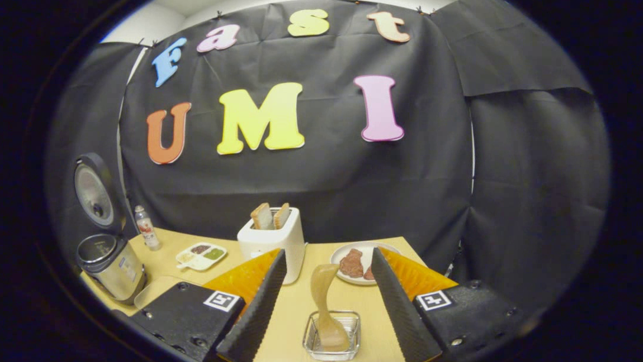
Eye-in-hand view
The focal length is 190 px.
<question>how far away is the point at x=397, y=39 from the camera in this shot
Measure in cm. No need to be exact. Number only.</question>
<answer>59</answer>
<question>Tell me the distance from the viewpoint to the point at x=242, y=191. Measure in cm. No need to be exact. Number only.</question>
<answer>71</answer>
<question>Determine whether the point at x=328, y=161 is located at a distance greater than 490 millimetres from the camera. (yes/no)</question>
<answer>yes</answer>
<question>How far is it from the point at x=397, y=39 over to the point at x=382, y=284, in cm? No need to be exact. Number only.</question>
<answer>100</answer>
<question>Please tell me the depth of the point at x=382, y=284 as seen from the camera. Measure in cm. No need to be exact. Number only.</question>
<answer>11</answer>
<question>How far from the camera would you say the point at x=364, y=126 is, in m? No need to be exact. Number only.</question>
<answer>0.67</answer>
